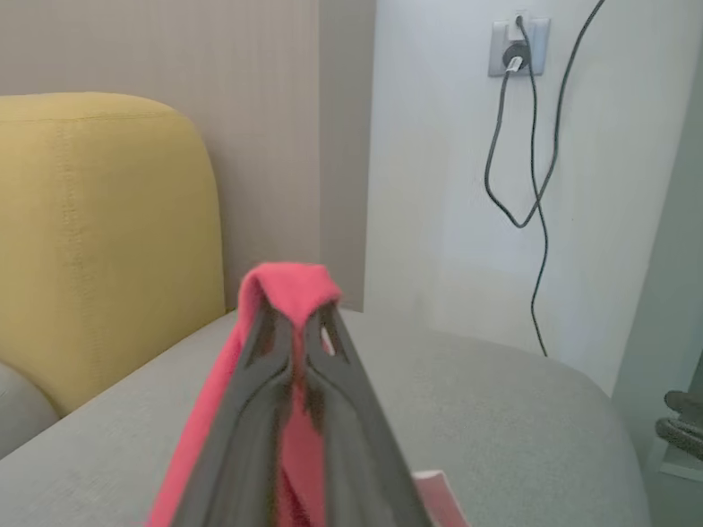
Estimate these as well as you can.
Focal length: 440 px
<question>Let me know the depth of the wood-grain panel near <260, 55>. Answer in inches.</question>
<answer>The wood-grain panel near <260, 55> appears at a camera distance of 25.9 inches.</answer>
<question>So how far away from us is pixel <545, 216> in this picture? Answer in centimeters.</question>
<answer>Relative to the camera, pixel <545, 216> sits at a depth of 83.9 centimeters.</answer>
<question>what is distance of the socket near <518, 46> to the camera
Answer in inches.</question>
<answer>The socket near <518, 46> has a depth from the camera of 29.9 inches.</answer>
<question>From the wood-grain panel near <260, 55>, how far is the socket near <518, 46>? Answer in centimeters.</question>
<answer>The actual distance between the wood-grain panel near <260, 55> and the socket near <518, 46> is close to 43.2 centimeters.</answer>
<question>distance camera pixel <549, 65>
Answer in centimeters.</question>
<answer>Along the camera's viewing axis, pixel <549, 65> is 76.3 centimeters out.</answer>
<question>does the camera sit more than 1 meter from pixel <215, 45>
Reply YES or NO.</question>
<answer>NO</answer>
